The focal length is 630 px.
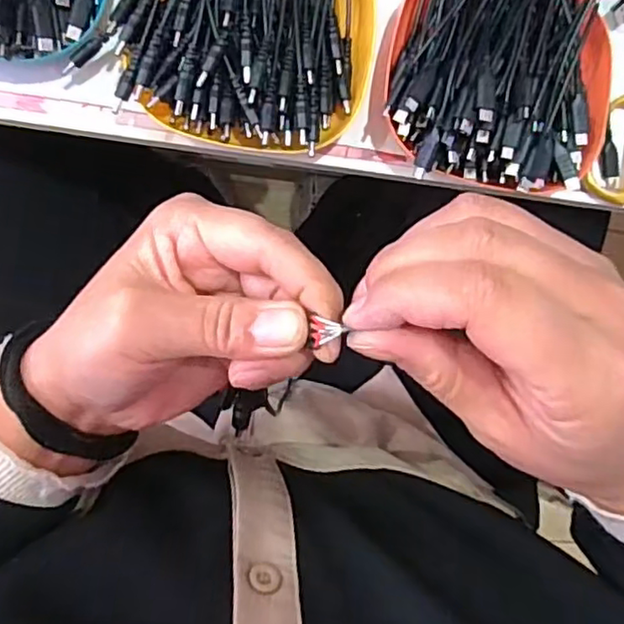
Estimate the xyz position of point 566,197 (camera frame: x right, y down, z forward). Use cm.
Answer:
(16.4, -7.6, 41.1)

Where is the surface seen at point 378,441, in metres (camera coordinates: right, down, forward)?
(0.042, 0.081, 0.430)

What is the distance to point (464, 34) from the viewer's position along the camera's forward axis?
13.86 inches

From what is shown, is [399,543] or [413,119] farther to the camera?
[413,119]

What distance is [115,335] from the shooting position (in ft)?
0.69

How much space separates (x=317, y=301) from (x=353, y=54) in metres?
0.23

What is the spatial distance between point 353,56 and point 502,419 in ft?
0.82

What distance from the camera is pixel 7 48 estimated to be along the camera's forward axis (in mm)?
316

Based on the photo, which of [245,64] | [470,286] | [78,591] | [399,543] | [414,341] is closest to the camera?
[470,286]

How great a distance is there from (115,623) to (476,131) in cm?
27.9

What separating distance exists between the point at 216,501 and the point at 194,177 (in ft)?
2.01

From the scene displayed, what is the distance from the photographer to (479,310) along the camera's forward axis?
17.0 centimetres

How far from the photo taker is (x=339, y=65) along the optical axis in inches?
13.91

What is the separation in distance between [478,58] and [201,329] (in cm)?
24.5

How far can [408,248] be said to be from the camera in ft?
0.63

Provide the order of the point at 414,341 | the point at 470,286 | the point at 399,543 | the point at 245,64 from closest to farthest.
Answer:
the point at 470,286 < the point at 414,341 < the point at 399,543 < the point at 245,64

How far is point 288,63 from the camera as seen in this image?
0.34 m

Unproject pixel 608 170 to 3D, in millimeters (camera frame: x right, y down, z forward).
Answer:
(191, -93, 409)

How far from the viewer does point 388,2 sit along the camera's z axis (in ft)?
1.28

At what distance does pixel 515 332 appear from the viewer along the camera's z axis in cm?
17.0

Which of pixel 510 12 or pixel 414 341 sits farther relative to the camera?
pixel 510 12

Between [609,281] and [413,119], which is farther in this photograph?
[413,119]

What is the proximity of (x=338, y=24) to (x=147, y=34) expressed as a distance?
11.2 centimetres
